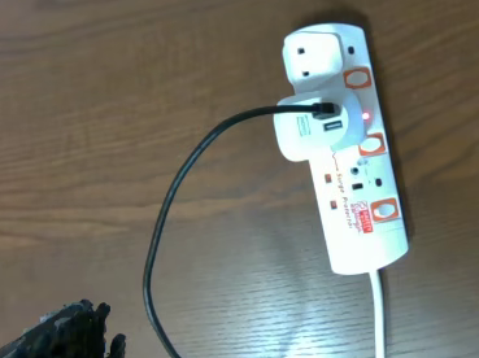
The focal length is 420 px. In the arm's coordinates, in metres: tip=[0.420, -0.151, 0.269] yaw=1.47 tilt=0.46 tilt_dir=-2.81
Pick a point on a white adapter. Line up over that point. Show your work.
White adapter: pixel (340, 139)
Going straight down, the gripper lands at: (363, 208)
Error right in the picture ≈ -0.016 m
Error up in the picture ≈ 0.056 m
Picture right, in the arm's axes = (cos(yaw), sin(yaw)) = (cos(1.47), sin(1.47)) = (0.101, 0.995)
Picture up, in the arm's axes = (-sin(yaw), cos(yaw)) = (-0.995, 0.101)
Move = error right * picture right + error up * picture up = -0.016 * (0.101, 0.995) + 0.056 * (-0.995, 0.101) = (-0.057, -0.010) m
Target = tip + move = (0.420, -0.151) + (-0.057, -0.010) = (0.363, -0.161) m
Distance to move = sqrt((-0.057)^2 + (-0.010)^2) = 0.058 m
Lined up before the move (within 0.02 m)? 0.058 >= 0.02, so no
